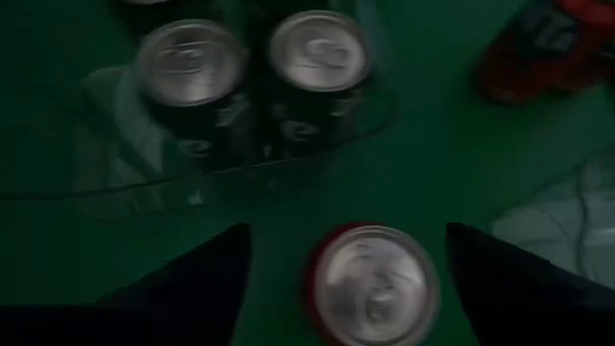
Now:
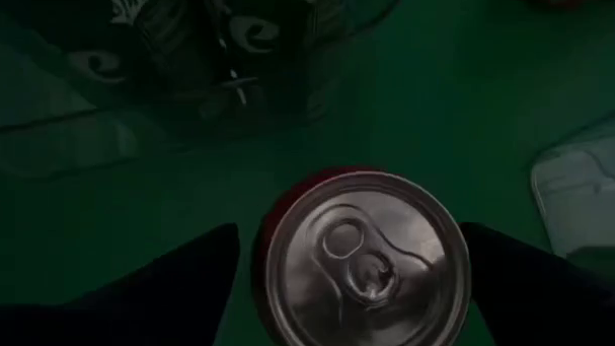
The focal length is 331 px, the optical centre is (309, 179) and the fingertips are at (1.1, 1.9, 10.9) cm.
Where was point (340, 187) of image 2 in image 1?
[357, 234]
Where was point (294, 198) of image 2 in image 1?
[327, 242]
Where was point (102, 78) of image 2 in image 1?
[193, 155]
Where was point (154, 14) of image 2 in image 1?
[240, 120]
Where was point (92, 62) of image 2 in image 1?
[192, 146]
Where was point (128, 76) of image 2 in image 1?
[210, 153]
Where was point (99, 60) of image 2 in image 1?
[199, 145]
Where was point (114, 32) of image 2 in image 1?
[214, 131]
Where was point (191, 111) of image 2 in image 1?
[240, 177]
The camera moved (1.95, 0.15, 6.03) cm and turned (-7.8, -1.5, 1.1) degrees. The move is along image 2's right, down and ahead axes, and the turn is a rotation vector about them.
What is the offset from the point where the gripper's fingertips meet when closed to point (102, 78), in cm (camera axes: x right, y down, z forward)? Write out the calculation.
Same point in image 1: (193, 155)
Lens distortion: small
With the camera's turn undone = (193, 155) rotated by (7.8, 1.5, -1.1) degrees = (200, 112)
Parallax in x = 200 - 102 = 98 px
Pixels from centre = 200 - 309 = -109 px
Depth = (focal length * move right - pixels from centre * move ahead) / parallax = (331 * 1.95 - (-109) * 6.03) / 98 = (645.45 - (-657.27)) / 98 = 1302.72 / 98 = 13.3 cm
Right of the camera = (x - centre x) * depth / focal length = (102 - 309) * 13.3 / 331 = -8.3 cm
Down from the camera = (y - centre y) * depth / focal length = (78 - 179) * 13.3 / 331 = -4.1 cm
From the fingertips = (right, down, depth) - fingertips = (-8.3, -4.1, 13.3) - (1.1, 1.9, 10.9) = (-9.4, -6.0, 2.4) cm
Between the fingers? no
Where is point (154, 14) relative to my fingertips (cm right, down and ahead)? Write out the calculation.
Same point in image 1: (240, 120)
Lens distortion: small
With the camera's turn undone = (240, 120) rotated by (7.8, 1.5, -1.1) degrees = (245, 74)
Parallax in x = 245 - 154 = 91 px
Pixels from centre = 245 - 309 = -64 px
Depth = (focal length * move right - pixels from centre * move ahead) / parallax = (331 * 1.95 - (-64) * 6.03) / 91 = (645.45 - (-385.92)) / 91 = 1031.37 / 91 = 11.3 cm
Right of the camera = (x - centre x) * depth / focal length = (154 - 309) * 11.3 / 331 = -5.3 cm
Down from the camera = (y - centre y) * depth / focal length = (14 - 179) * 11.3 / 331 = -5.6 cm
From the fingertips = (right, down, depth) - fingertips = (-5.3, -5.6, 11.3) - (1.1, 1.9, 10.9) = (-6.4, -7.5, 0.4) cm
Between the fingers? no
